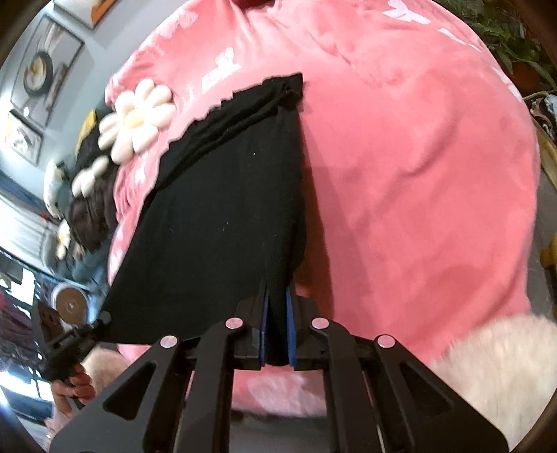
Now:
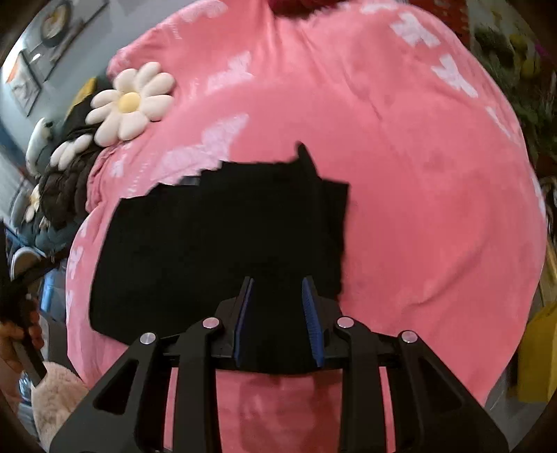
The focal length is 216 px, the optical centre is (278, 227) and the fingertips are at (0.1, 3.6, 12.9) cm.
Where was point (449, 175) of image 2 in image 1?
[410, 81]
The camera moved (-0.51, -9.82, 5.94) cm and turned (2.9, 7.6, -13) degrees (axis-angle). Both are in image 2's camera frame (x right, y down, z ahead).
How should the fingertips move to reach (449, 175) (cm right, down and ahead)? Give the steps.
Same point in image 1: (410, 81)
Lens distortion: too large to triangulate
Estimated depth ~ 20.5 cm
Right of the camera ~ 21.7 cm
Down from the camera ~ -6.6 cm
Offset = (right, down, depth) - fingertips = (21.7, -6.6, 20.5) - (0.1, 3.6, 12.9) = (21.6, -10.2, 7.6) cm
Is that point where the fingertips would close? no
